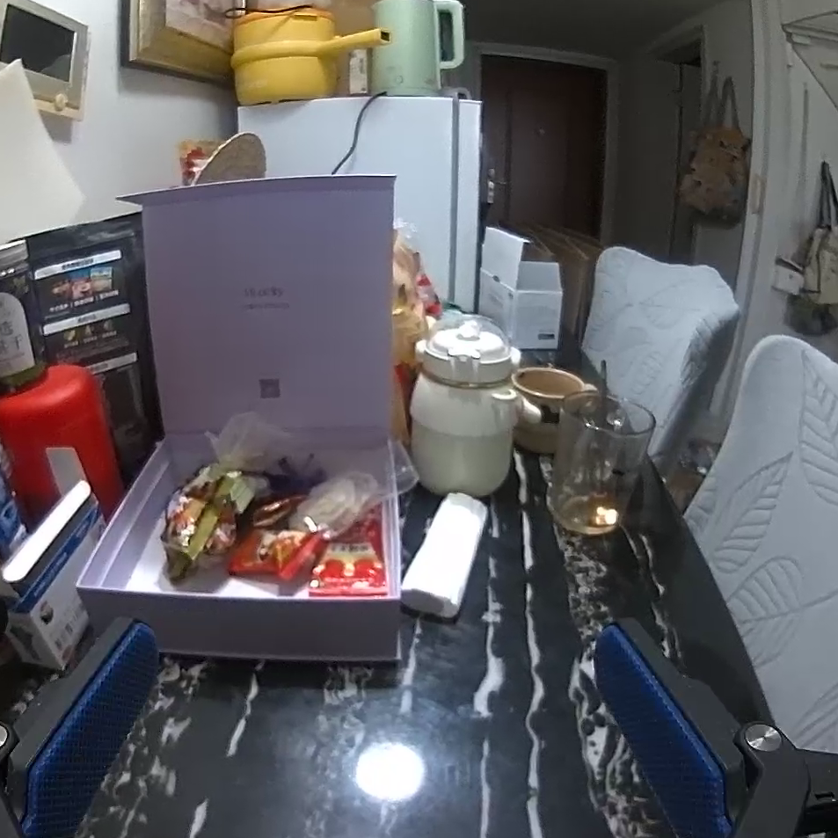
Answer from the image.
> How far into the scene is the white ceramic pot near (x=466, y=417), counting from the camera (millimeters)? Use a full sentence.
The distance between the lens and the white ceramic pot near (x=466, y=417) is 455 mm.
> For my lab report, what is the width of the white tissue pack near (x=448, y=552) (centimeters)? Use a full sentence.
The white tissue pack near (x=448, y=552) has a width of 4.3 cm.
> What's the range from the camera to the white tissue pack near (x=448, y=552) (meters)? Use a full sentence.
The white tissue pack near (x=448, y=552) lies at roughly 0.417 m from the camera.
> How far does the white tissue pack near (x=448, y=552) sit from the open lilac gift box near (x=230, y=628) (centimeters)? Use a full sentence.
Taking depth into account, the open lilac gift box near (x=230, y=628) and the white tissue pack near (x=448, y=552) are 17.7 cm apart.
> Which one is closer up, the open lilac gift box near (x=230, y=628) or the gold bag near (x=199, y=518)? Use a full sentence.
For the open lilac gift box near (x=230, y=628) versus the gold bag near (x=199, y=518), closer to the camera is the open lilac gift box.
